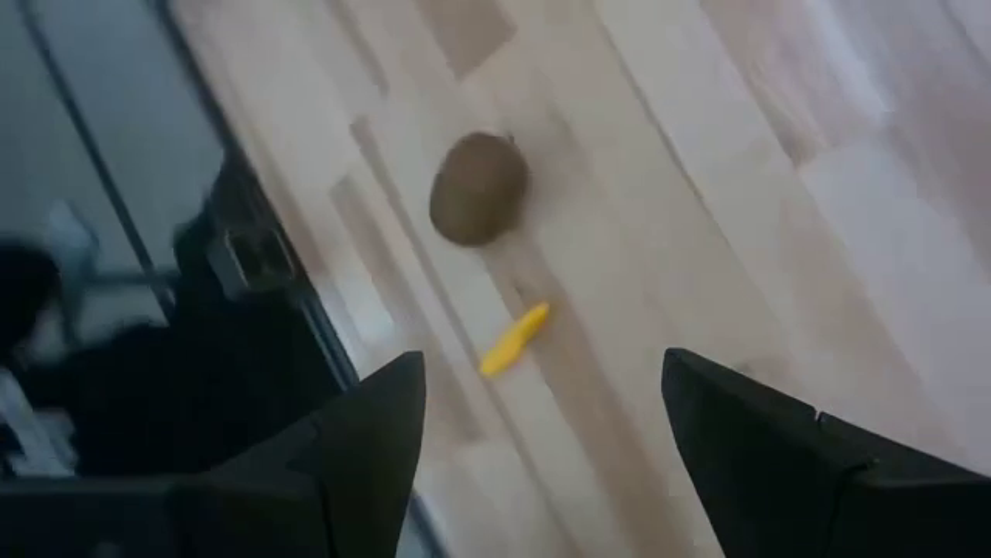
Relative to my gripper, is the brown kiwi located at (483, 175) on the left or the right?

left

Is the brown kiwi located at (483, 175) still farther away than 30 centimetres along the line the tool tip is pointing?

no

